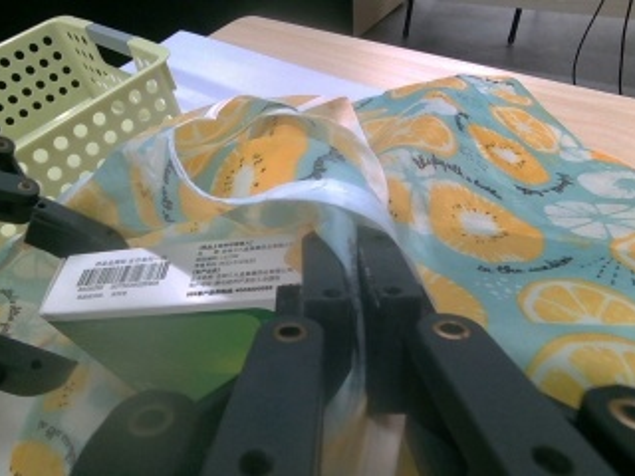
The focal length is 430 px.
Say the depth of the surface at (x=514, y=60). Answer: Estimated at 58.7 inches.
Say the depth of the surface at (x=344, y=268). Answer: Estimated at 3.6 inches.
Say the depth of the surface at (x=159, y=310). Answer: Estimated at 5.2 inches.
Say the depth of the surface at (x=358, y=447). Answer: Estimated at 3.1 inches.
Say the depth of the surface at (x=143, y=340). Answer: Estimated at 5.9 inches.
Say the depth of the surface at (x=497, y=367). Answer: Estimated at 2.4 inches.
